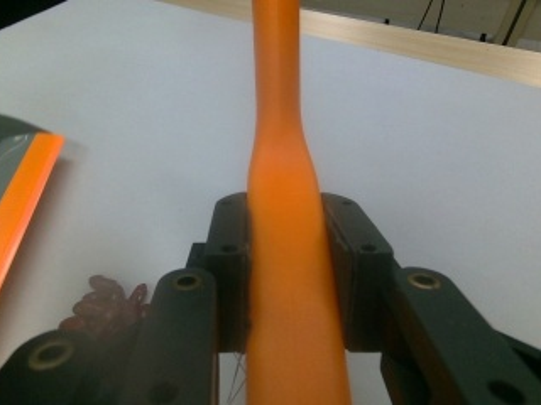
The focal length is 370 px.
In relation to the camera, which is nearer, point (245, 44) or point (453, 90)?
point (453, 90)

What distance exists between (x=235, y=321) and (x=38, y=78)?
34.5 cm

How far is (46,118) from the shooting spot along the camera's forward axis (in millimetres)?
276

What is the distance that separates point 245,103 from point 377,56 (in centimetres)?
12.5

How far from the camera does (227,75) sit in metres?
0.306

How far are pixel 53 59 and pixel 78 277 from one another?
26.7cm

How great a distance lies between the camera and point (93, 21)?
40.1cm

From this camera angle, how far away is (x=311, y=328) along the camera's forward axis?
0.249ft

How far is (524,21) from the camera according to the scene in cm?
115.1

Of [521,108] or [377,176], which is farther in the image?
[521,108]

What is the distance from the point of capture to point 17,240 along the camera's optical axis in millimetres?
182

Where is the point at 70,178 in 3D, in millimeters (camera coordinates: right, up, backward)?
(-129, 16, -230)

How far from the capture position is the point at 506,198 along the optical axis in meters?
0.205

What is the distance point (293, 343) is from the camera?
0.242 ft

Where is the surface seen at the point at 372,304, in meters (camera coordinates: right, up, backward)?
(0.021, -0.021, -0.078)

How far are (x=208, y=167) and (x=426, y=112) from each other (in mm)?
156

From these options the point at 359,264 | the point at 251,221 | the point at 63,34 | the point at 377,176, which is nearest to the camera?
the point at 359,264

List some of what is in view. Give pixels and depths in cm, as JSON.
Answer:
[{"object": "orange brush handle", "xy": [283, 253], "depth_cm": 8.8}]
